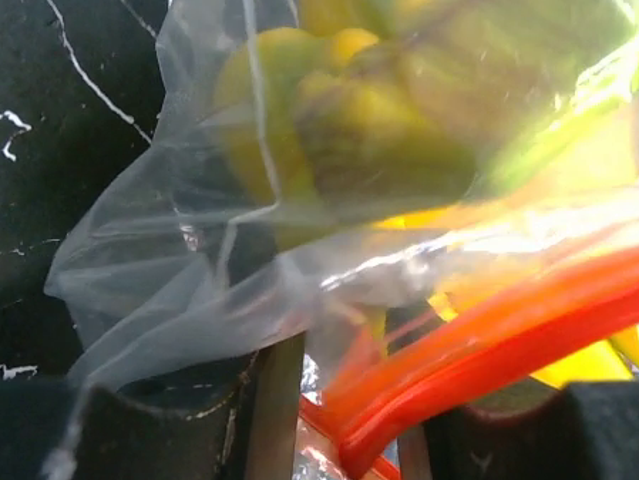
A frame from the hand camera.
The camera's distance to point <551, 447> comes out to 3.4 centimeters.
The estimated distance from point <12, 207> to point <104, 204> is 2.3 centimeters.
Point <86, 100> sits 15.5 centimeters from the camera.
